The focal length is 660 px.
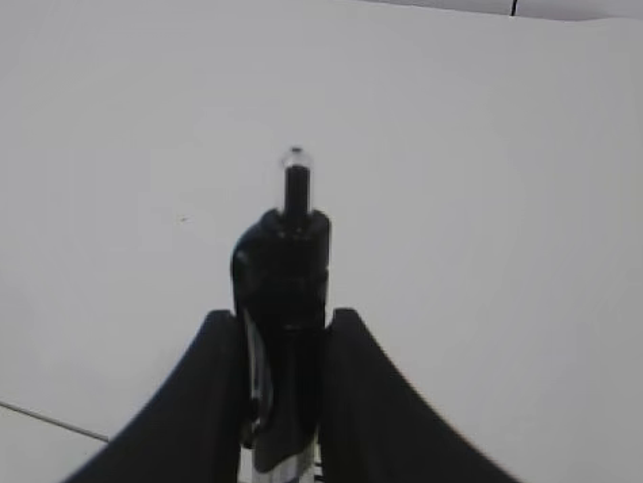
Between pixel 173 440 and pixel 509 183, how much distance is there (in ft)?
1.477

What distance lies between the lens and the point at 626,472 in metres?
0.335

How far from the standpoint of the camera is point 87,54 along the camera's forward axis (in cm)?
65.9

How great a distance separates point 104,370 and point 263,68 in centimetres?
35.3

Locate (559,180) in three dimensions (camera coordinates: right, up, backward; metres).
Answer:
(0.174, 0.045, -0.496)

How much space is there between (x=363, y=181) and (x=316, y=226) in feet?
1.314

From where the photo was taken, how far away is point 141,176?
0.509 m

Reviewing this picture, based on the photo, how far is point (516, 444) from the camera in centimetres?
34.6

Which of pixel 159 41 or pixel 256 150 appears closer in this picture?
pixel 256 150

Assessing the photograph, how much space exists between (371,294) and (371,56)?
1.016ft

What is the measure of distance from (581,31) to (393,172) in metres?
0.300

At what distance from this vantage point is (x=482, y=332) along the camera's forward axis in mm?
396

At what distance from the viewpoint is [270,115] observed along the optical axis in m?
0.569

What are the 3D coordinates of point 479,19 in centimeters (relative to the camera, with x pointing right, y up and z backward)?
(16.5, 23.2, -69.2)

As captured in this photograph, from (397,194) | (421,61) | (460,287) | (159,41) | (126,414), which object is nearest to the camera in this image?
(126,414)

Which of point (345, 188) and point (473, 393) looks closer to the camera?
point (473, 393)

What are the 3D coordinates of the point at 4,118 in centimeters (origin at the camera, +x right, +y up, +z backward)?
(-28.1, 10.9, -57.2)

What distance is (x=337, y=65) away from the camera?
0.630m

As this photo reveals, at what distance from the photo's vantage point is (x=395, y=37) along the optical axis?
0.669m

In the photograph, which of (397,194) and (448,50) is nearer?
(397,194)

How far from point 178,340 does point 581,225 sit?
0.908 ft

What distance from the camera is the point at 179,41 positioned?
67.7 cm

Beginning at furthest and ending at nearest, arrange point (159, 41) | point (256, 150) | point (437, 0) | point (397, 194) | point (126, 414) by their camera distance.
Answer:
point (437, 0) > point (159, 41) > point (256, 150) > point (397, 194) > point (126, 414)
